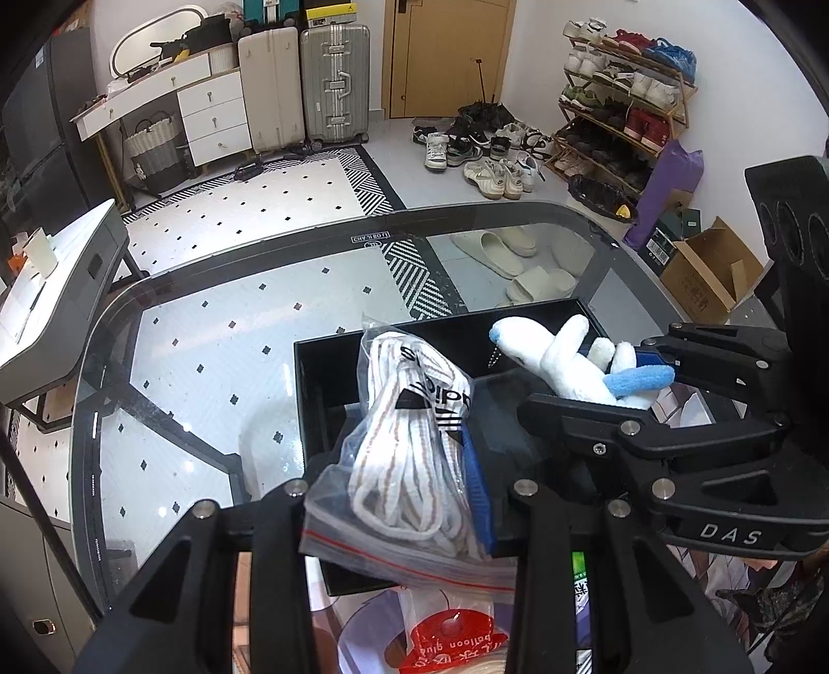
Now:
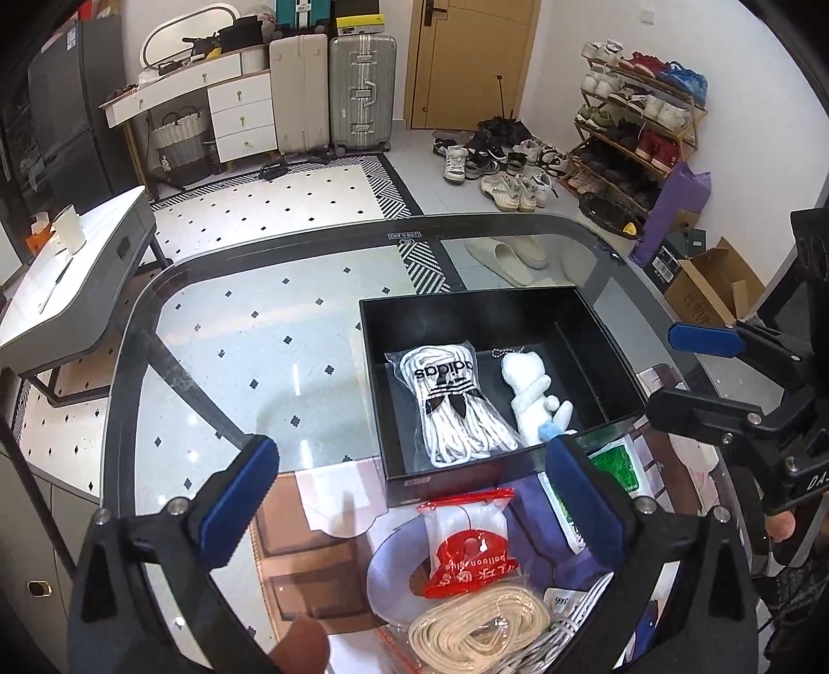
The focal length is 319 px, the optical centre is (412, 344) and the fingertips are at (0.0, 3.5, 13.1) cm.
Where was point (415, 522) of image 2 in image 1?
[387, 596]
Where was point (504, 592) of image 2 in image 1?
[491, 666]
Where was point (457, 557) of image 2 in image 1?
[433, 640]
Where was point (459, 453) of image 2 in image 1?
[423, 523]
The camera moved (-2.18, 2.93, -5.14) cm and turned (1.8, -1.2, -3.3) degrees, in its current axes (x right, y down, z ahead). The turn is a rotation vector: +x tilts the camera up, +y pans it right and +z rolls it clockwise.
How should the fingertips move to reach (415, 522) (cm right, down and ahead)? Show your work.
Match in image 1: (387, 596)
Lens distortion: too large to triangulate
Estimated depth ≈ 18.7 cm
Right of the camera ≈ 0.2 cm
Down from the camera ≈ 11.8 cm
From the fingertips = (right, down, depth) - fingertips = (0.2, 11.8, 18.7) - (0.0, 3.5, 13.1) = (0.2, 8.3, 5.6) cm
Between the fingers? no
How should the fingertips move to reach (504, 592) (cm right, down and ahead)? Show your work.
Match in image 1: (491, 666)
Lens distortion: too large to triangulate
Estimated depth ≈ 14.6 cm
Right of the camera ≈ 5.7 cm
Down from the camera ≈ 15.3 cm
From the fingertips = (right, down, depth) - fingertips = (5.7, 15.3, 14.6) - (0.0, 3.5, 13.1) = (5.7, 11.8, 1.5) cm
Between the fingers? no
